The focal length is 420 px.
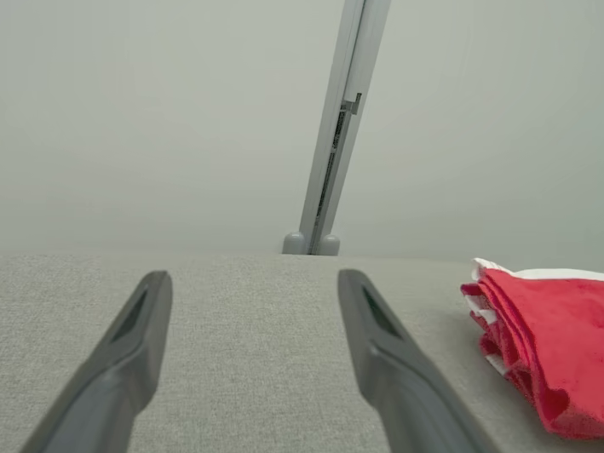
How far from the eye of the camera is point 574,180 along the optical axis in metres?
0.904

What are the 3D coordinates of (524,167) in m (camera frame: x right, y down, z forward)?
(0.435, -0.116, 0.861)

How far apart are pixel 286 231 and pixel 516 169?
47.0 centimetres

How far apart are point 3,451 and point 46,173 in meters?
0.577

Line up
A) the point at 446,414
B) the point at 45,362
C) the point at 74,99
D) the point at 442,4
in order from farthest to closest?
the point at 442,4, the point at 74,99, the point at 45,362, the point at 446,414

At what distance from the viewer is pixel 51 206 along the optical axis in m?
0.678

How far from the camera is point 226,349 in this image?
285 mm

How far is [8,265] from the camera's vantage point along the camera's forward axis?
0.347 metres

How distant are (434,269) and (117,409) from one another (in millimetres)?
459

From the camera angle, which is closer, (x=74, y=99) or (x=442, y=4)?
(x=74, y=99)

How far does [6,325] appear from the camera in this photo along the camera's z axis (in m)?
0.269

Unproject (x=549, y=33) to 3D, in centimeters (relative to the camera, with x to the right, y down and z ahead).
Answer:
(42.2, -33.0, 75.5)

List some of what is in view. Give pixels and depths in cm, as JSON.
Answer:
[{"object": "garment", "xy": [579, 353], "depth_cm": 28.0}]

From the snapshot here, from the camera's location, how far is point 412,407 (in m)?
0.069

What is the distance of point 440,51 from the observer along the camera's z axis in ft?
2.378

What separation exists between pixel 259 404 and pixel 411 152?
63.9cm

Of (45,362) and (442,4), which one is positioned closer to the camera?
(45,362)

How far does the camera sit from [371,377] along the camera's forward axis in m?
0.081
